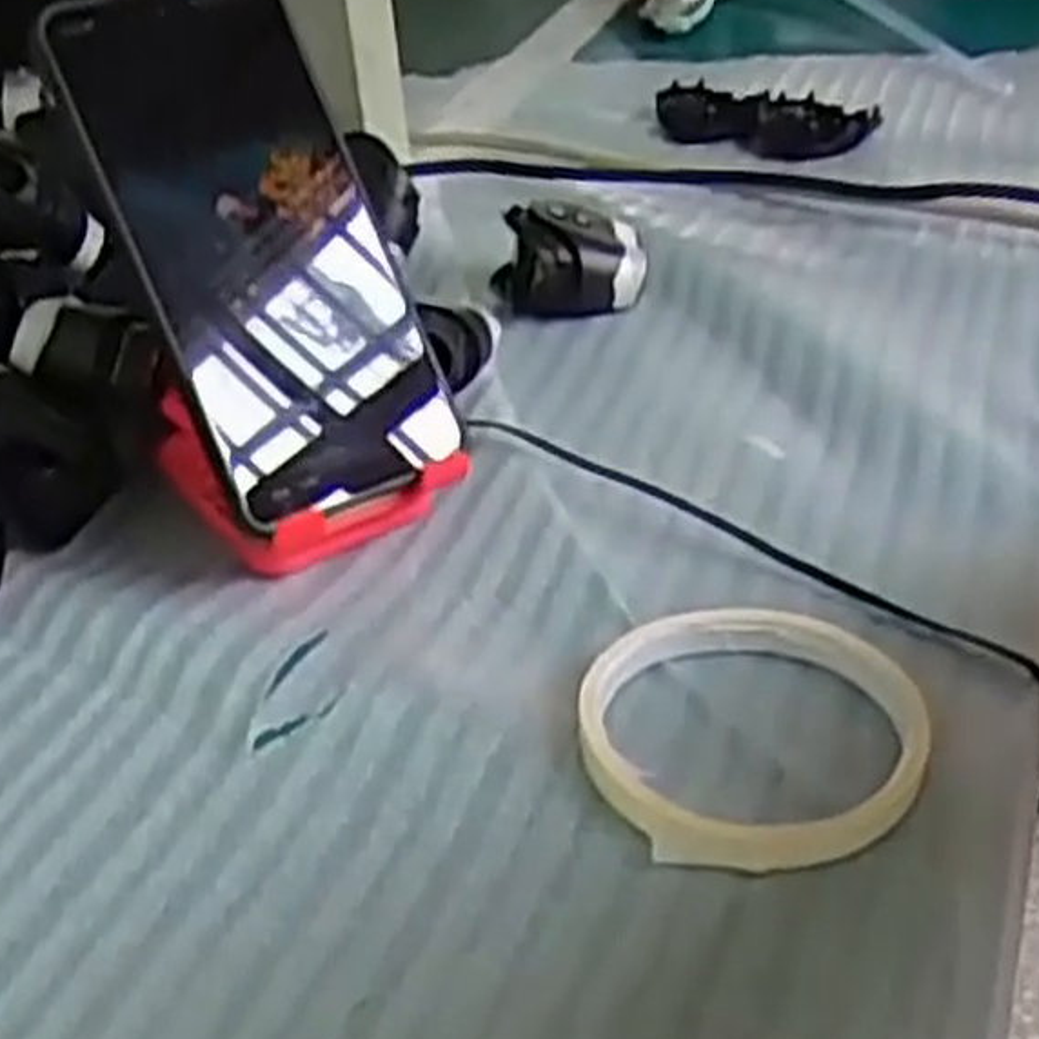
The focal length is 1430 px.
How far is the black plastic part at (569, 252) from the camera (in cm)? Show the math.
Edges: (491, 276), (647, 276)
Real span ≈ 6.1 cm
Span in the image = 647 - 491 = 156 px
Distance from the camera = focal length * real span / span in the image = 1430 * 6.1 / 156 = 55.9 cm
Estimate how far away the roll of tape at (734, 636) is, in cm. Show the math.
Edges: (577, 736), (932, 736)
Real span ≈ 9.1 cm
Span in the image = 932 - 577 = 355 px
Distance from the camera = focal length * real span / span in the image = 1430 * 9.1 / 355 = 36.7 cm
